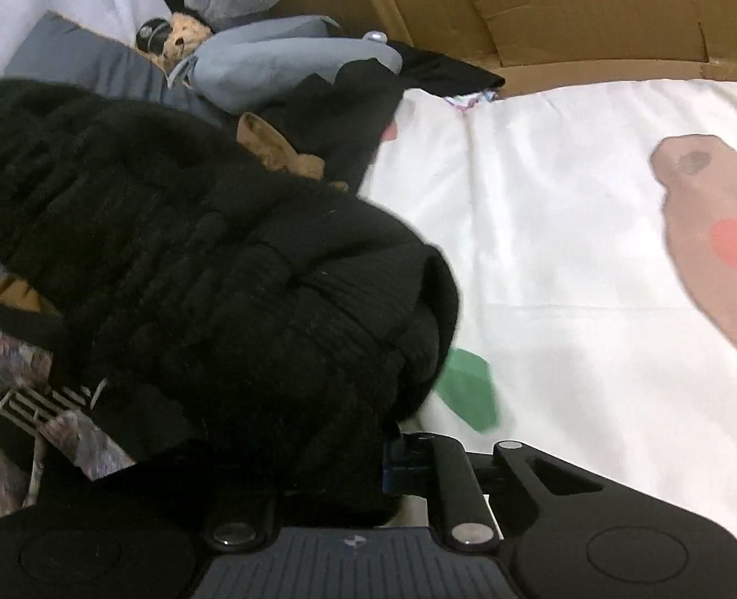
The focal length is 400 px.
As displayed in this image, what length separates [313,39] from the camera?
393mm

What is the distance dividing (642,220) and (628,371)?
0.100 meters

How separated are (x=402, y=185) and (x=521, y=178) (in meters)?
0.097

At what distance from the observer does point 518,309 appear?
217 millimetres

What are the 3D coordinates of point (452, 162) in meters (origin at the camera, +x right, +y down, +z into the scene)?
(0.072, -0.118, 0.328)

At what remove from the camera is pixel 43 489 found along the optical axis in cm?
19.5

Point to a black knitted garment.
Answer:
(187, 278)

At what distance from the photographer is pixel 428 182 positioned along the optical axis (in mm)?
322

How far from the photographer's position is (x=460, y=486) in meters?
0.072

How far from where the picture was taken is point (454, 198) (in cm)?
30.1

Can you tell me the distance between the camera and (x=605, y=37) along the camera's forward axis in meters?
0.348

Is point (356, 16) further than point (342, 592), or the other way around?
point (356, 16)

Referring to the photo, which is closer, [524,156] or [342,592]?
[342,592]

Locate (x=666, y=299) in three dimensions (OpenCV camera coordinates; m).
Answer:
(0.153, -0.002, 0.166)

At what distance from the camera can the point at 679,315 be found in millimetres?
157

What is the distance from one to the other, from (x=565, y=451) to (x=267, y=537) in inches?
5.83

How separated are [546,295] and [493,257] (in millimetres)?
49

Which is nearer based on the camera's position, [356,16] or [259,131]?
[259,131]
